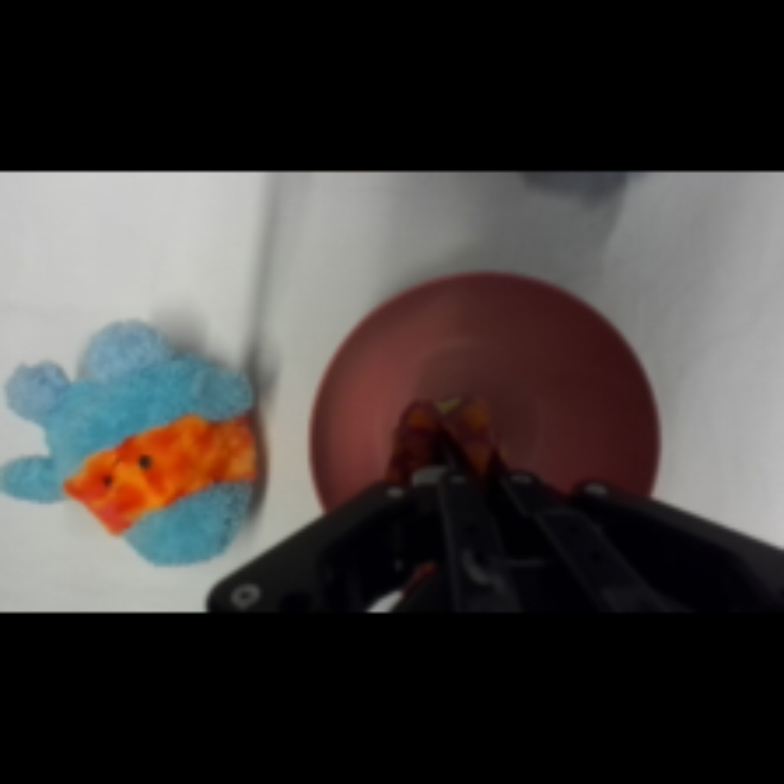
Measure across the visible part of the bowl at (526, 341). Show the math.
Real size ≈ 16.7 cm
Opposite edges: (317, 395), (646, 380)
Apparent size = sqrt((646 - 317)^2 + (395 - 380)^2) = 329 px
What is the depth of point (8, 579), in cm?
31.5
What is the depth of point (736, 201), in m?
0.251
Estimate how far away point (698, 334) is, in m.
0.260
